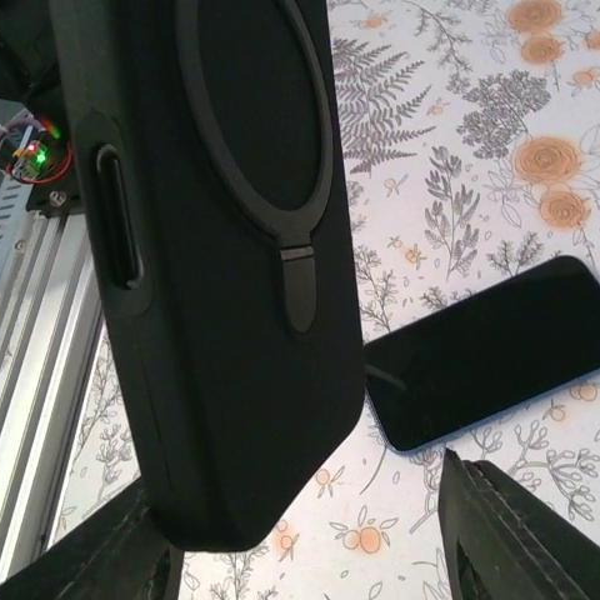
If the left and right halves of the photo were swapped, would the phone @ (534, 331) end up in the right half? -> No
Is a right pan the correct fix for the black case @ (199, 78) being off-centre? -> No
